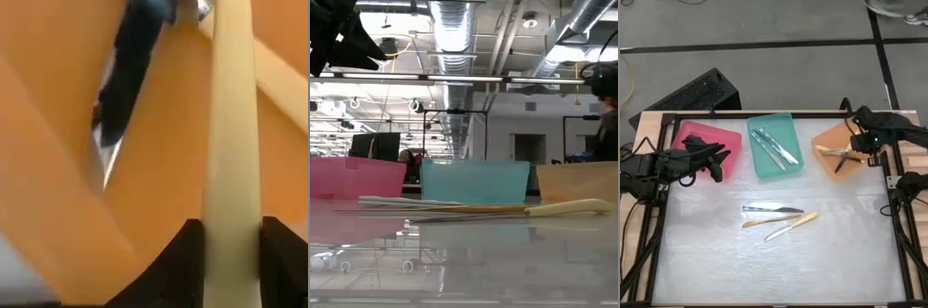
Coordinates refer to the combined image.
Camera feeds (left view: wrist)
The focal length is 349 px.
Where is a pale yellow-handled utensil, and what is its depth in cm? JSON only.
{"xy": [231, 143], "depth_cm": 10.7}
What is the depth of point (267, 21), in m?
0.154
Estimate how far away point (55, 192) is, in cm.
16.0
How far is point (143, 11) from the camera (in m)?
0.133
